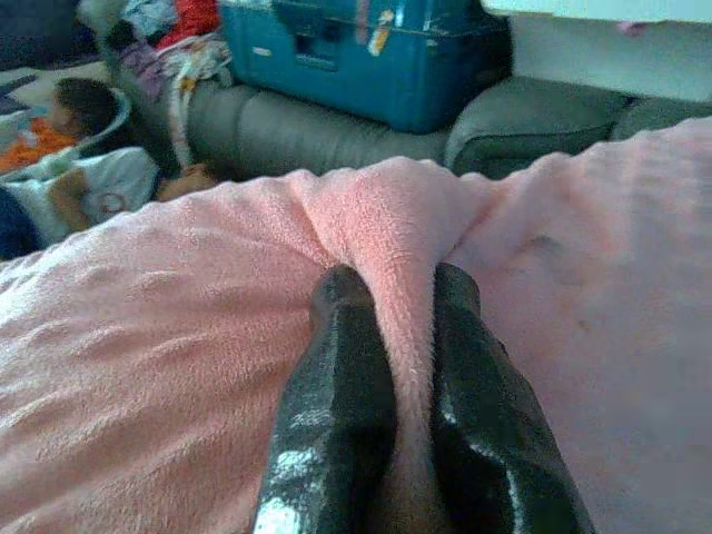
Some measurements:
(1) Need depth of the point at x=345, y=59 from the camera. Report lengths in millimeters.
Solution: The point at x=345, y=59 sits about 836 millimeters away.
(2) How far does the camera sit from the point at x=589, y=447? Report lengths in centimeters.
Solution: It's about 8.6 centimeters away.
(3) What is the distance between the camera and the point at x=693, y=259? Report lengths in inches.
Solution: Estimated at 4.8 inches.
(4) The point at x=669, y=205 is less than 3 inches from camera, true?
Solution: No.
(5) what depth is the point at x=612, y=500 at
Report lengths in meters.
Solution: 0.081 meters from the camera.
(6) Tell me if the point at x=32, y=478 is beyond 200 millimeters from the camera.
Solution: No.
